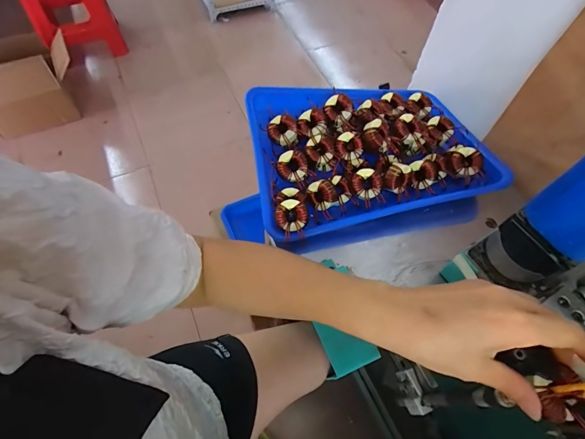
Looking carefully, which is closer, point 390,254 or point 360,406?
point 390,254

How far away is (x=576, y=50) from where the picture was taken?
1.185 feet

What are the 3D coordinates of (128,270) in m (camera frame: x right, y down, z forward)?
(-0.123, 0.038, 0.252)

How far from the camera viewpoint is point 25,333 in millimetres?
195

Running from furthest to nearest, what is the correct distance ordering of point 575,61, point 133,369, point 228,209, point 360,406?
point 360,406, point 228,209, point 575,61, point 133,369

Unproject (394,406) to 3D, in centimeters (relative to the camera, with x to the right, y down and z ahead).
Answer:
(32.4, 59.4, 106.4)

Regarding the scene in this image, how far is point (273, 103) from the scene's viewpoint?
51.6 centimetres

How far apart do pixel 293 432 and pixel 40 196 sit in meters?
1.129

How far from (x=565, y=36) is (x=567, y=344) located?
1.118 feet

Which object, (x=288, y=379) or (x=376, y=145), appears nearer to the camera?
(x=376, y=145)

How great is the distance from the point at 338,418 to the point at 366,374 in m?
0.163

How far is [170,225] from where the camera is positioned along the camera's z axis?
11.47 inches

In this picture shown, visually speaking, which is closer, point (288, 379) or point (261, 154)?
point (261, 154)

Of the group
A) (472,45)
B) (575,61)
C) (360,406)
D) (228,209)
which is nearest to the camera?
(575,61)

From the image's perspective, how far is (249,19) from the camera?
2.316 meters

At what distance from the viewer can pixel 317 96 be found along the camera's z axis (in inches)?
21.35

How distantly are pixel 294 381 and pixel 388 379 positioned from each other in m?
0.633

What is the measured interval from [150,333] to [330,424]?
731 mm

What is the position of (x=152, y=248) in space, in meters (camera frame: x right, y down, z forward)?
(-0.112, 0.023, 0.268)

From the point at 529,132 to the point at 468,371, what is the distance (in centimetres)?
36.7

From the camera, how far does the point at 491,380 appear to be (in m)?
0.245

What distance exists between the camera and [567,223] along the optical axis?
9.86 inches

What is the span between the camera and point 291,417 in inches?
42.88
